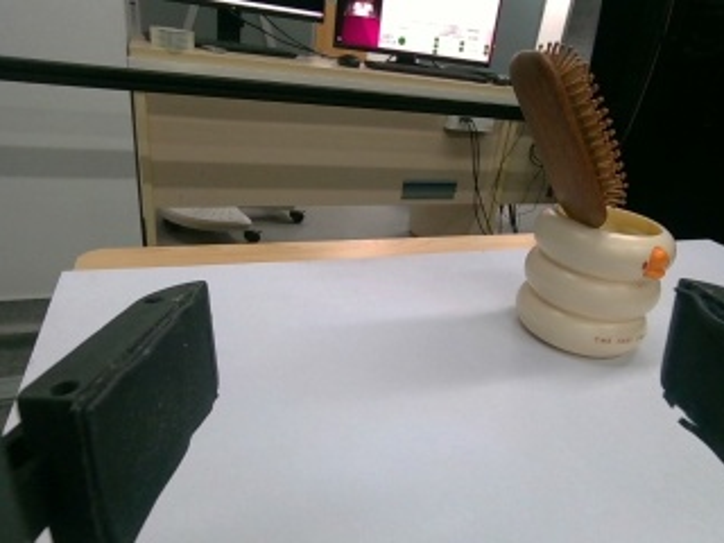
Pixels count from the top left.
* **closer to viewer the surface at (625, 39) vs the surface at (528, 93):** the surface at (528, 93)
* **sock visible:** no
* **distance between the surface at (216, 116) and the cup @ (593, 281):** 123.6 centimeters
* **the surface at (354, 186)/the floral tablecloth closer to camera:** not visible
